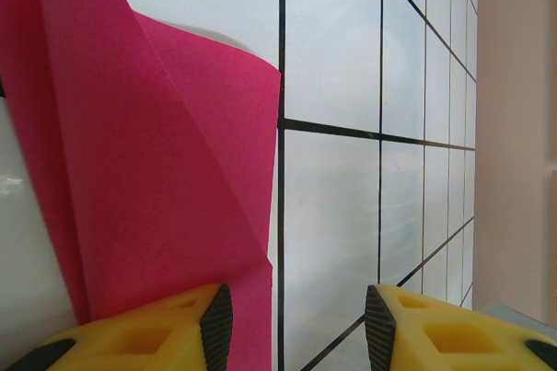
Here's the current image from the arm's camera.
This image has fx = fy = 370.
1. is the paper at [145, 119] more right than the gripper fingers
no
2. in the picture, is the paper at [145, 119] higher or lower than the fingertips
higher
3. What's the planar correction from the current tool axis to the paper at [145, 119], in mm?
34 mm left, 46 mm up
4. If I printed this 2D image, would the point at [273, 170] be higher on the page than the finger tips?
yes
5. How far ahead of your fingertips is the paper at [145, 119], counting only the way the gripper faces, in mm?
8 mm
